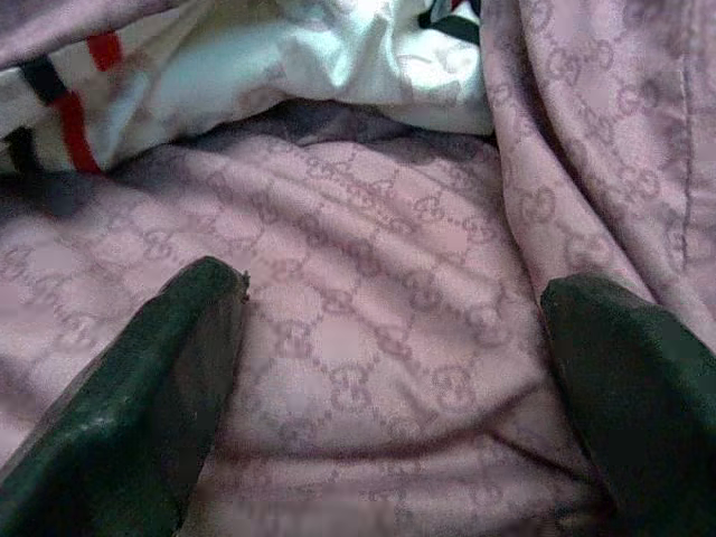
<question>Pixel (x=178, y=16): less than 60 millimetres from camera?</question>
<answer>no</answer>
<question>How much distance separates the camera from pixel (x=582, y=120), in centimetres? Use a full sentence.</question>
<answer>Pixel (x=582, y=120) is at a depth of 10.8 centimetres.</answer>
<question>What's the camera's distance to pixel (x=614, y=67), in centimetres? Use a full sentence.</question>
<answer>From where the picture was taken, pixel (x=614, y=67) is about 11.0 centimetres away.</answer>
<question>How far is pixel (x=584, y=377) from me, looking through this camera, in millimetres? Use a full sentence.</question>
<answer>Pixel (x=584, y=377) has a depth from the camera of 82 millimetres.</answer>
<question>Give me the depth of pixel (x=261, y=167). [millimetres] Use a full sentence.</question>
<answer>In this image, the depth of pixel (x=261, y=167) is roughly 133 millimetres.</answer>
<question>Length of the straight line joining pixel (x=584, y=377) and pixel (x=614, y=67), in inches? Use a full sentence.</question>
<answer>Pixel (x=584, y=377) and pixel (x=614, y=67) sit about 3.0 inches from each other.</answer>
